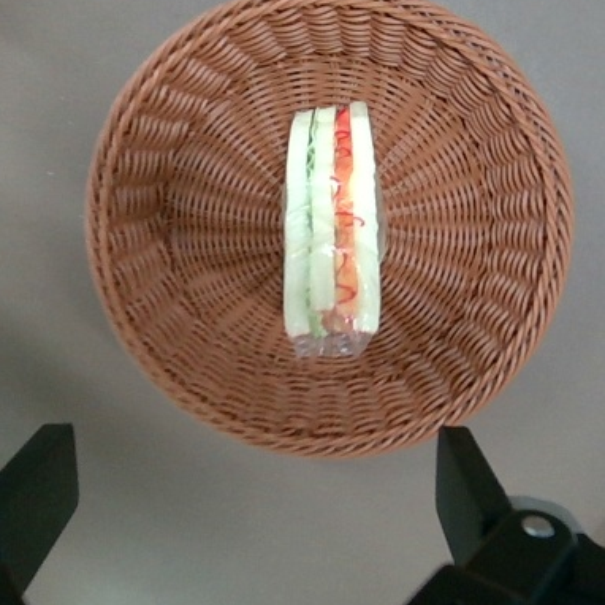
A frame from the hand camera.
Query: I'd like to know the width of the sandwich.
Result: 5.2cm
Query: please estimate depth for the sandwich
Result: 32.4cm
